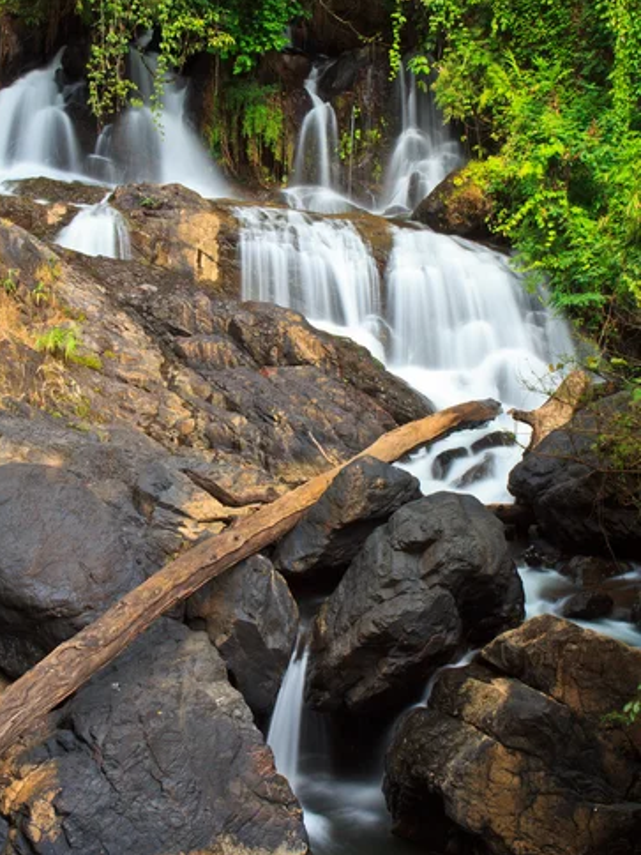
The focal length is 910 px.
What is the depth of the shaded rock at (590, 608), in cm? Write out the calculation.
Opposite edges: (563, 604), (613, 610)
Physical size ≈ 37.7 cm
Apparent size = √((613 - 563)² + (610 - 604)²) = 50 px
Distance = focal length × physical size / apparent size = 910 × 37.7 / 50 = 686.1 cm
